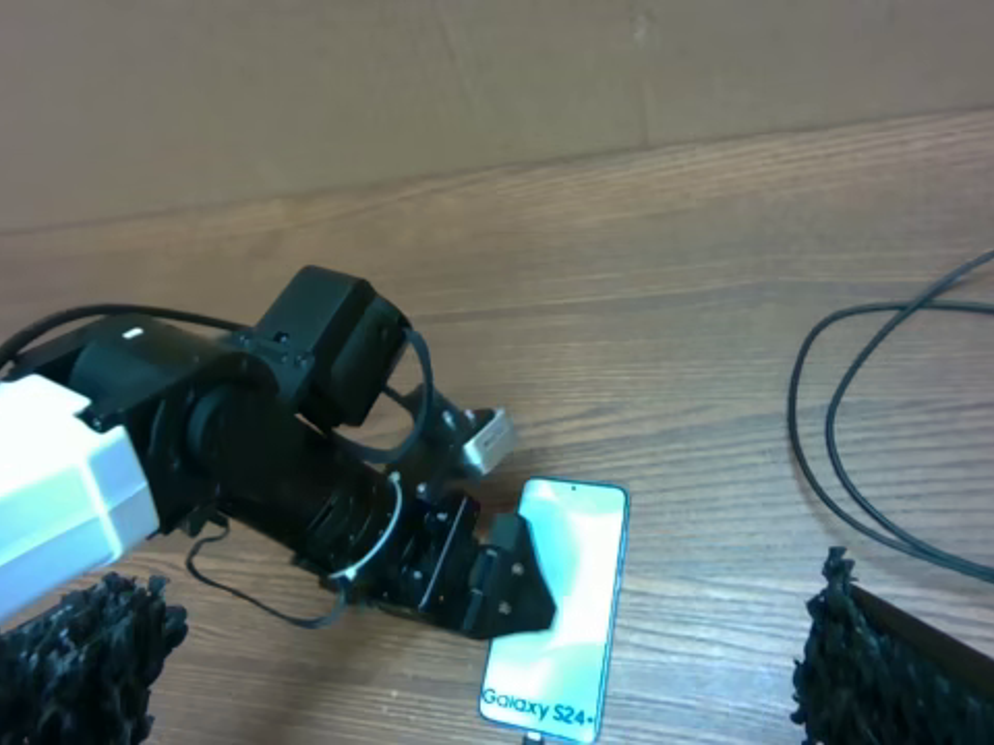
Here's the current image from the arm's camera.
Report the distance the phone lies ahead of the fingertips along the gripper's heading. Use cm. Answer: About 22.7 centimeters
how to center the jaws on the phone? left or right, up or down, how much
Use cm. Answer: Right 3.2 centimeters and down 27.4 centimeters
